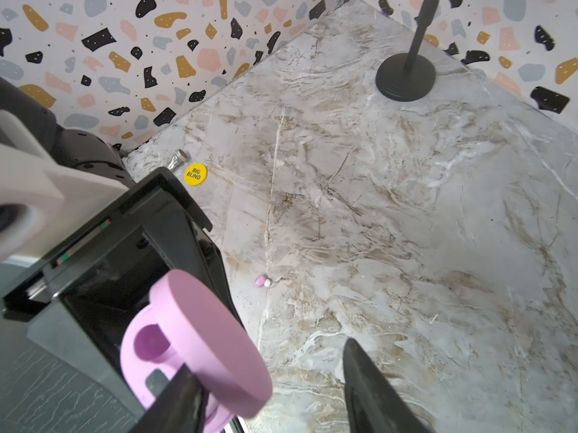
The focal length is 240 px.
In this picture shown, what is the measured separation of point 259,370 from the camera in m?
0.100

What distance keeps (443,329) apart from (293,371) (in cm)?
22.7

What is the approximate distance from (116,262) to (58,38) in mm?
533

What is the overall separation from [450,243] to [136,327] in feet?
1.453

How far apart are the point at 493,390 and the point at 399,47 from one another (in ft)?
2.022

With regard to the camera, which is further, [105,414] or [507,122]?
[507,122]

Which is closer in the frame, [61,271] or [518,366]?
[61,271]

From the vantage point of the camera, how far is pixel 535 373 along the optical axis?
335mm

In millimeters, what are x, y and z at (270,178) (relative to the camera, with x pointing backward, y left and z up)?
(-486, 39, 72)

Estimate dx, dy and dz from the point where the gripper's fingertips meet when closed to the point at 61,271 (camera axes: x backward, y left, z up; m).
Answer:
(-0.016, 0.105, 0.025)

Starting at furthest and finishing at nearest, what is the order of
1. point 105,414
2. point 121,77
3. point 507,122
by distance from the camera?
point 121,77 → point 507,122 → point 105,414

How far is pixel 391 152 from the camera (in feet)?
1.547

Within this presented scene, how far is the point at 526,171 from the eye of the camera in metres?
0.428

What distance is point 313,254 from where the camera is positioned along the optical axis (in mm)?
423

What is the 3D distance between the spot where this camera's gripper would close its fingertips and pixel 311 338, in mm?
313

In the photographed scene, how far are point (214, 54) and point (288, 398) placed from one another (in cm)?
68.9

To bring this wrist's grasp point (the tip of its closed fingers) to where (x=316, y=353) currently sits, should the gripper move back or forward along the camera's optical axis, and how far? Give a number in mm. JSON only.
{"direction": "forward", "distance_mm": 276}

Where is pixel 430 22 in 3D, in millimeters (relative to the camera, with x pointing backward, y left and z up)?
(-419, -237, 307)

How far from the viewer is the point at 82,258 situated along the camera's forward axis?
114mm

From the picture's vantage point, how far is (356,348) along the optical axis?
0.089m

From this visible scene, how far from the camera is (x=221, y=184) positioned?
1.624 feet

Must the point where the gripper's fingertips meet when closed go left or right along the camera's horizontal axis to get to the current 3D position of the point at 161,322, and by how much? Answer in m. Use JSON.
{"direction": "left", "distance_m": 0.038}

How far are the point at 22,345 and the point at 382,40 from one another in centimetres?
95.0

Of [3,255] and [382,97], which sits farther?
[382,97]

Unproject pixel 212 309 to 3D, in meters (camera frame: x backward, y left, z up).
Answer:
(-0.099, 0.032, -0.036)

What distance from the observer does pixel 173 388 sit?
68 millimetres

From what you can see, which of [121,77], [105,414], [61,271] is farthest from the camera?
[121,77]
